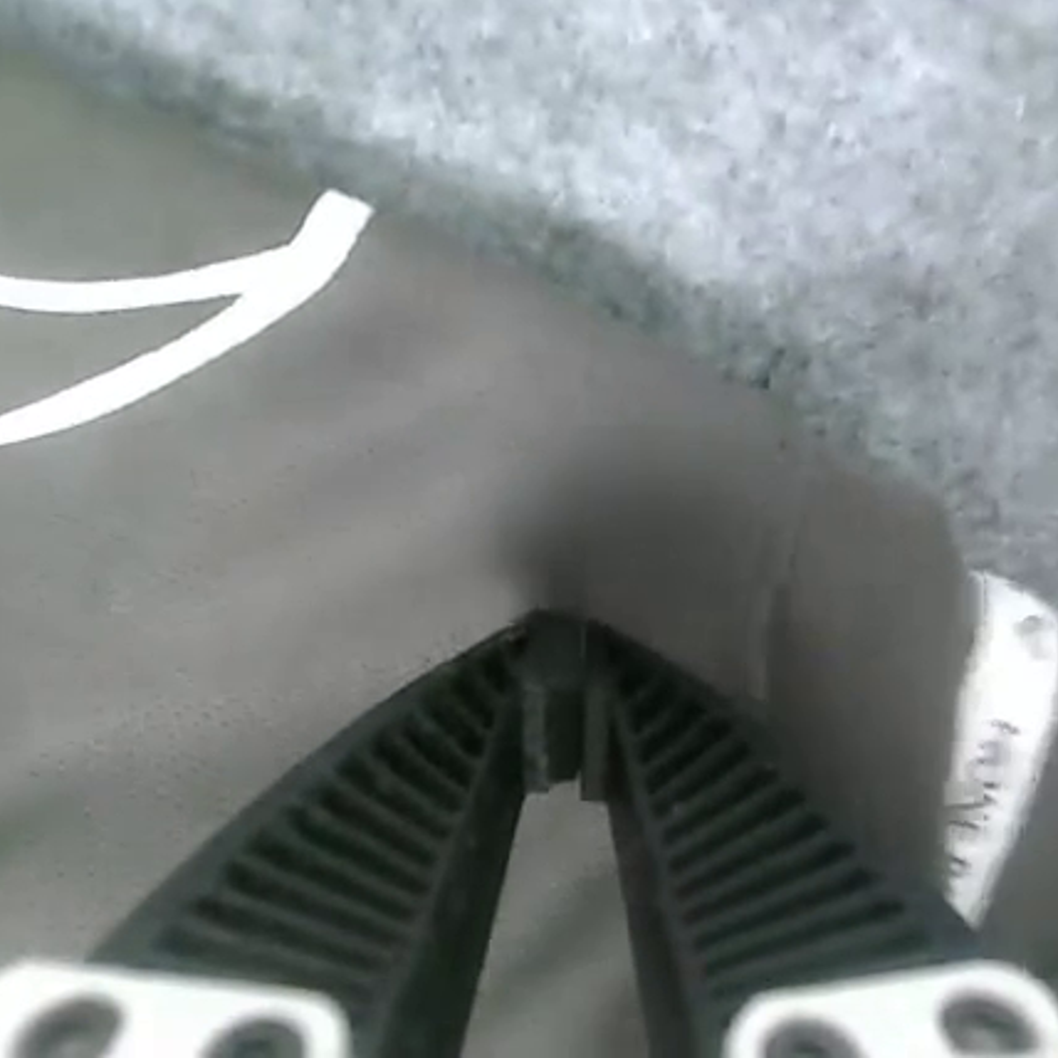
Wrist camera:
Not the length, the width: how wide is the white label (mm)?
About 12 mm across.
